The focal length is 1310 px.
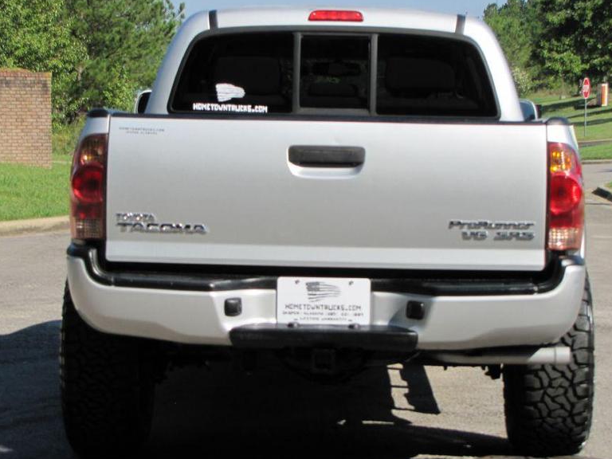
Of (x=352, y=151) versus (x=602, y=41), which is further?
(x=602, y=41)

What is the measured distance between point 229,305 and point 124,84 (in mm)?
49951

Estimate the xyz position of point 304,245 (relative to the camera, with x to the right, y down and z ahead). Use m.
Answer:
(0.00, 0.06, 4.95)

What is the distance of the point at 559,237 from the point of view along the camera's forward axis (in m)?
4.90

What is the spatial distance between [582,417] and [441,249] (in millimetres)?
1109

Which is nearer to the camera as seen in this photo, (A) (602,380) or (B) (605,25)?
(A) (602,380)

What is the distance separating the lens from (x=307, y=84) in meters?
6.36

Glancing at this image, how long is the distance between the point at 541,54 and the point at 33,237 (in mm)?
64450

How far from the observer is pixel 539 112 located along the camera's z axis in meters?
7.35

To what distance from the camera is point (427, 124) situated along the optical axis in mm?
4909

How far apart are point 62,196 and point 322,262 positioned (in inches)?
666

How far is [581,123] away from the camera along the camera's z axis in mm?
73440

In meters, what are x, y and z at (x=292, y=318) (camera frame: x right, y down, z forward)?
(-0.05, 0.34, 4.94)

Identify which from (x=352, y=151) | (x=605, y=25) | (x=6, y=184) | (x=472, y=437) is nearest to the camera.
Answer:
(x=352, y=151)

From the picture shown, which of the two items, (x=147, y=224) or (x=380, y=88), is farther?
(x=380, y=88)

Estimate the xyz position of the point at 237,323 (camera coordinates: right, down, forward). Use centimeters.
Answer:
(-26, 35, 493)

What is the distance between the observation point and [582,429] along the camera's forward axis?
5.52 metres

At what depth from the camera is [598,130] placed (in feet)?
204

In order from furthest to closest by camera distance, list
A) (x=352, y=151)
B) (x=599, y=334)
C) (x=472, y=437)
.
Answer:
(x=599, y=334) → (x=472, y=437) → (x=352, y=151)

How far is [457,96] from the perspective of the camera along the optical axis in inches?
247

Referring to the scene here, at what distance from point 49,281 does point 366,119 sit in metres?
7.47

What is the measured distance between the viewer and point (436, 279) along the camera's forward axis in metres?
4.98

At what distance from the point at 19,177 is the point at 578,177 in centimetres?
2029
